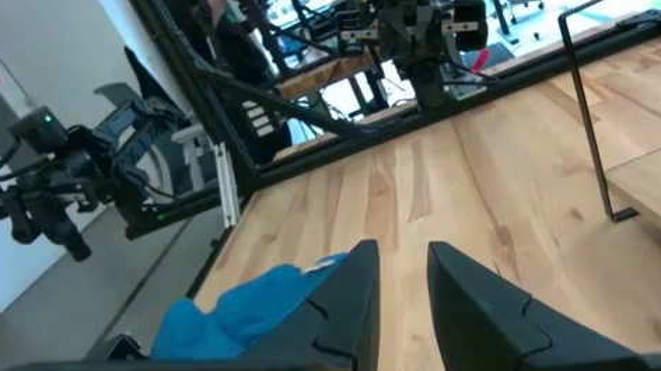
To line up with the blue cloth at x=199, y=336, the gripper must shift left.
For the fingers to point right at the blue cloth, the wrist-cam view says move down.
The range from the camera to the blue cloth is 439 millimetres.
